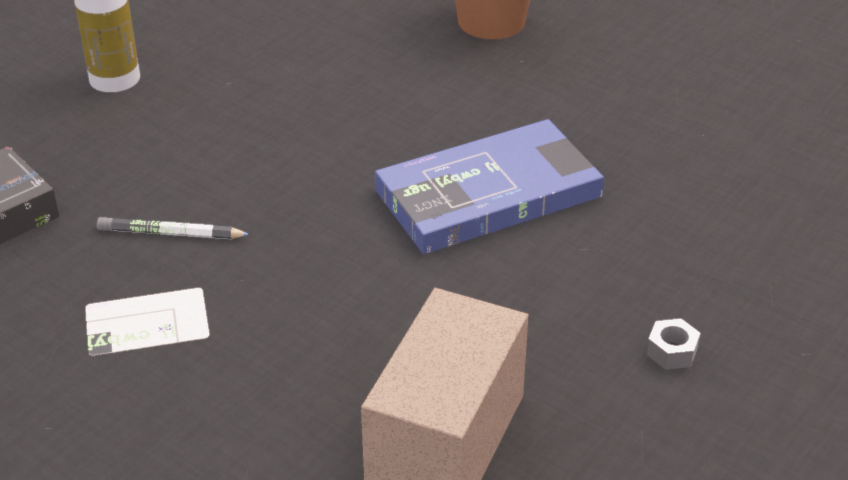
please estimate depth for the box located at 487,185
approximately 44.2 inches
Distance, the nut located at 670,352 to the surface at 135,326?
approximately 15.2 inches
Next: depth of the surface at 226,59 minus depth of the nut located at 670,352.
approximately 12.3 inches
Find the distance between the box located at 487,185 and the pencil located at 168,228.
approximately 10.0 inches
Figure out whether the surface at 394,357 or the surface at 480,282 is nearer the camera.
the surface at 394,357
Between the surface at 275,421 and the surface at 542,223, how much farther out is the latter?
approximately 6.3 inches
Tell me the distance between the camera and the pencil located at 168,228.
approximately 43.5 inches
Please report the distance between the lens and the surface at 135,326.
approximately 40.6 inches
